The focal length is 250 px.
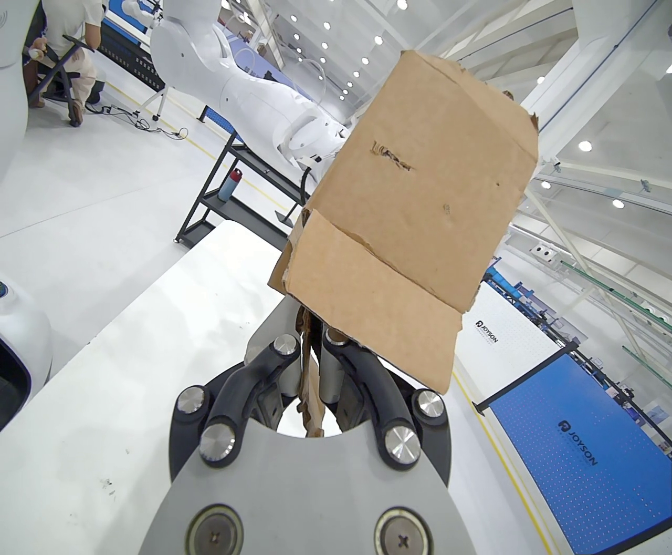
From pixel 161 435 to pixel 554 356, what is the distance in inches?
128.21

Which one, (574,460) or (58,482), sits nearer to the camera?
(58,482)

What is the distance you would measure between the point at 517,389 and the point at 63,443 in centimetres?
325.2

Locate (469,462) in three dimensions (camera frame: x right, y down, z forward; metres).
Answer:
(1.087, 1.381, 1.776)

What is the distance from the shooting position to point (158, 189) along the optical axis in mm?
1581

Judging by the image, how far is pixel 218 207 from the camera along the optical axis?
4.301ft

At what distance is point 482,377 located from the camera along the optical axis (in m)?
2.769

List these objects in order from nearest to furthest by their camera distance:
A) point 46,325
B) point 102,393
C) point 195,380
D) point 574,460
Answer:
1. point 102,393
2. point 195,380
3. point 46,325
4. point 574,460

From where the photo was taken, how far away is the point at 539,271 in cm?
423.5

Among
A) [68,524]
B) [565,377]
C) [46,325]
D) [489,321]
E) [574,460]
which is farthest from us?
[489,321]

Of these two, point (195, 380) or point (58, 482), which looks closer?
point (58, 482)

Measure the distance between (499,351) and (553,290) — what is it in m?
2.195

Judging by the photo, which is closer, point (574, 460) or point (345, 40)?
point (574, 460)

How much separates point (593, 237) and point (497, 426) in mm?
3271

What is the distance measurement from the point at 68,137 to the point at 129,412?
1.924 metres

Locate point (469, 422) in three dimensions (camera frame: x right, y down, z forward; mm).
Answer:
(1349, 1358, 2237)

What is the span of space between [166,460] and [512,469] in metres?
3.020

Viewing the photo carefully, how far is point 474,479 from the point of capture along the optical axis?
167.3 centimetres

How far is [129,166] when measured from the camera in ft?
5.128

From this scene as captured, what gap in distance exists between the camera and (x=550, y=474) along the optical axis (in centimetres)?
185.2

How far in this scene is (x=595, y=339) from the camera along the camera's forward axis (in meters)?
2.992

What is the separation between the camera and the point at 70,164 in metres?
1.232

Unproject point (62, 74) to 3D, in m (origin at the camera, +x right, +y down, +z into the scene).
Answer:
(-1.426, -1.109, 1.278)
